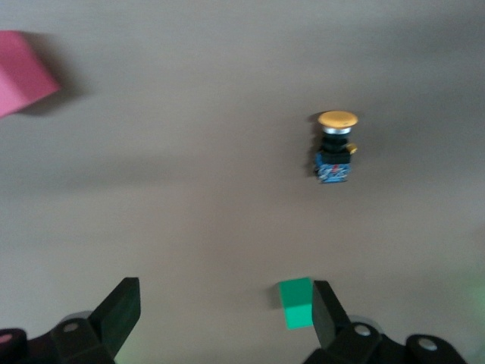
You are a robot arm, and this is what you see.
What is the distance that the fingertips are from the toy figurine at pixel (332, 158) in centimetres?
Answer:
Roughly 22.1 centimetres.
